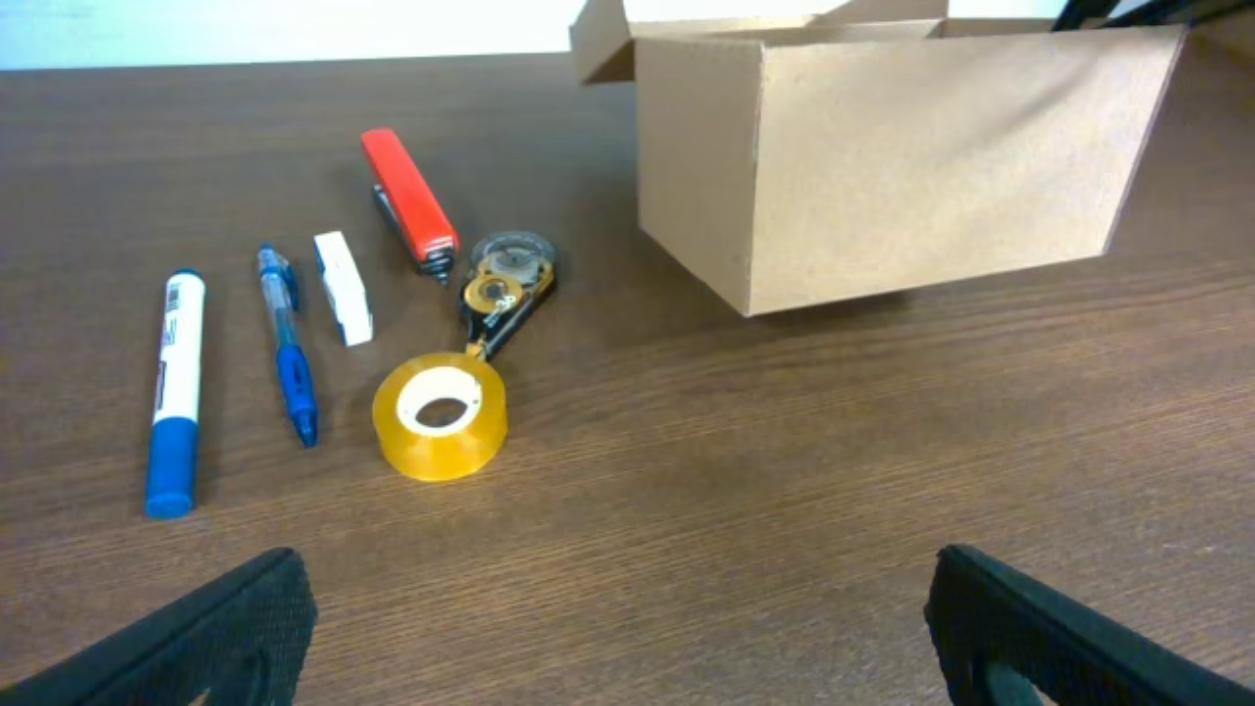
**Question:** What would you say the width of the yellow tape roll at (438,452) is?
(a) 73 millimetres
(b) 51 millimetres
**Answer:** (b)

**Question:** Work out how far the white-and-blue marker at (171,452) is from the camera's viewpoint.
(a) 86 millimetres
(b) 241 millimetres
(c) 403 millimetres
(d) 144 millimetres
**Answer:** (b)

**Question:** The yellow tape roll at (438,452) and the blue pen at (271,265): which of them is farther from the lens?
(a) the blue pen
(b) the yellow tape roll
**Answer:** (a)

